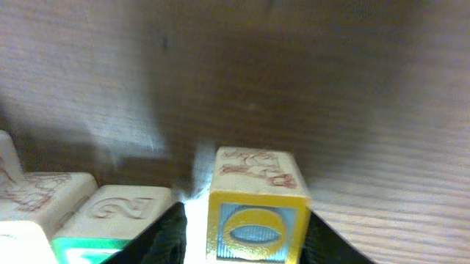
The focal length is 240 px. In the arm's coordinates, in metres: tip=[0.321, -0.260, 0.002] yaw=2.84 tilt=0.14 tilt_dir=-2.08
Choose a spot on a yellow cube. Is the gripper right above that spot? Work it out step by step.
Yellow cube: at (260, 201)
Spot straight below the gripper: (234, 216)
Offset right in the image ~ 0.007 m
Offset up in the image ~ 0.022 m
Image right, in the arm's axes = (cos(yaw), sin(yaw)) = (cos(2.84), sin(2.84)) = (-0.955, 0.297)
Image up, in the arm's axes = (-sin(yaw), cos(yaw)) = (-0.297, -0.955)
Move = offset right * image right + offset up * image up = 0.007 * (-0.955, 0.297) + 0.022 * (-0.297, -0.955) = (-0.013, -0.019) m
New position = tip + move = (0.321, -0.260) + (-0.013, -0.019) = (0.308, -0.279) m
Distance to move = sqrt((-0.013)**2 + (-0.019)**2) = 0.023 m
Lined up (within 0.02 m)? 0.023 >= 0.02, so no
